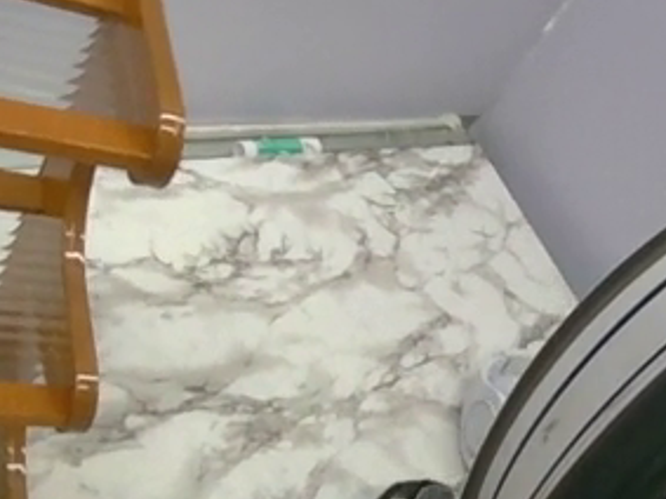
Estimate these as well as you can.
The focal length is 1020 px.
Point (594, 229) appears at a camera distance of 40.3 in.
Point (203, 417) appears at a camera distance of 28.5 in.
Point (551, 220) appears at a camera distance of 41.6 in.
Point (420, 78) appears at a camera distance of 39.7 in.
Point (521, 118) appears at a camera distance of 42.7 in.
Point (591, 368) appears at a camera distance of 3.7 in.
